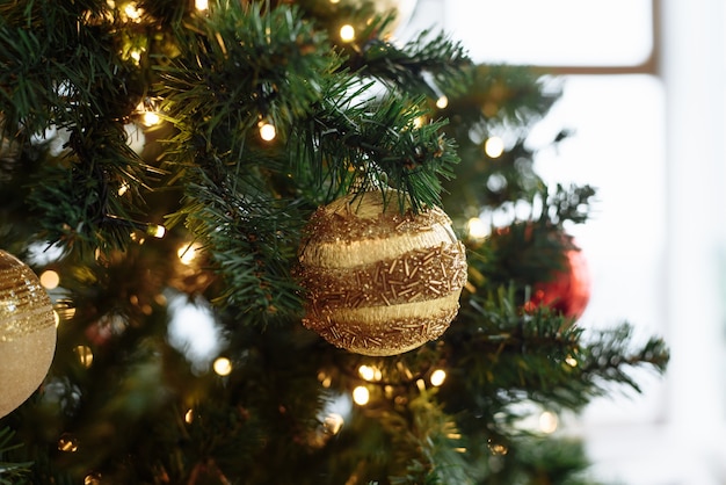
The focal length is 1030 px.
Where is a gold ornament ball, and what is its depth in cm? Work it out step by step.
Pixel: (380, 274)
Opposite edges: (299, 252), (458, 296)
Size in the image = sqrt((458 - 299)**2 + (296 - 252)**2) = 165 px
True size ~ 7.7 cm
Distance = focal length * true size / size in the image = 1030 * 7.7 / 165 = 48.1 cm
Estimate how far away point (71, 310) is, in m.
0.63
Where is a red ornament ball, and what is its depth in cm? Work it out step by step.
Pixel: (565, 288)
Opposite edges: (531, 310), (586, 259)
Size in the image = sqrt((586 - 531)**2 + (310 - 259)**2) = 75 px
True size ~ 5.2 cm
Distance = focal length * true size / size in the image = 1030 * 5.2 / 75 = 71.4 cm
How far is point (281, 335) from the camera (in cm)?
66.0
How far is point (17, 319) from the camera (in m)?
0.47
